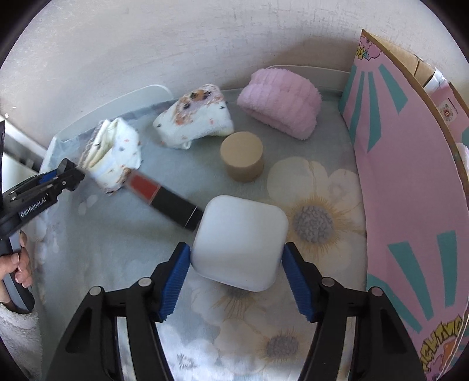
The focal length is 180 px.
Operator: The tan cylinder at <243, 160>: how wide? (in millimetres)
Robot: 32 millimetres
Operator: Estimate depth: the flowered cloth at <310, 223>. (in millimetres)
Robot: 144 millimetres
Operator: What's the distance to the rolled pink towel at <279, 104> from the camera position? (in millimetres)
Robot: 139 millimetres
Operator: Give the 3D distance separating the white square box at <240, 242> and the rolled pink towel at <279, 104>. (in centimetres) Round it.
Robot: 12 centimetres
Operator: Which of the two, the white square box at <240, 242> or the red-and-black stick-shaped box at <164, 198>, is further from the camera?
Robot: the red-and-black stick-shaped box
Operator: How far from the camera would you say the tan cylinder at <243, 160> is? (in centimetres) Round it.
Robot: 14 centimetres
